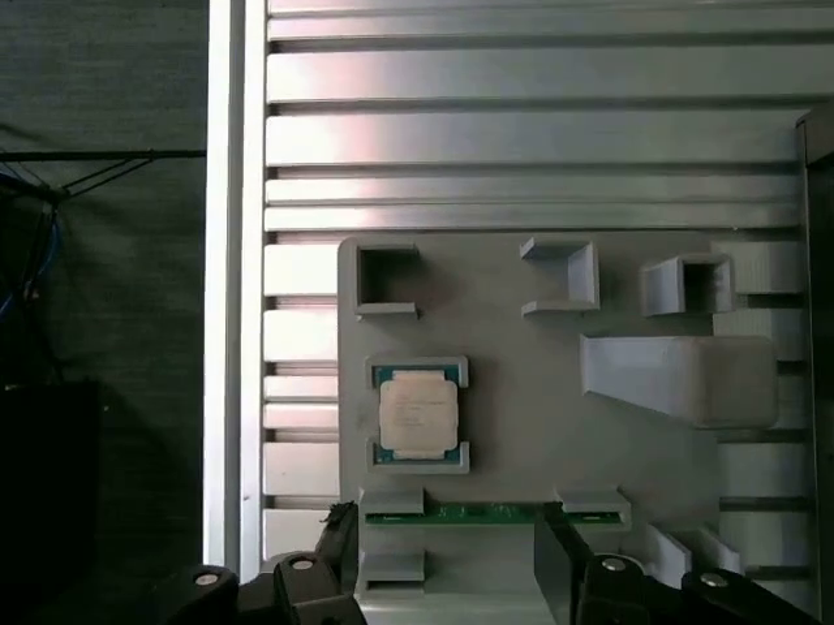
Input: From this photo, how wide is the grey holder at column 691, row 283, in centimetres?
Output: About 4.7 centimetres.
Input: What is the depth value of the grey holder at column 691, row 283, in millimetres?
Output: About 285 millimetres.
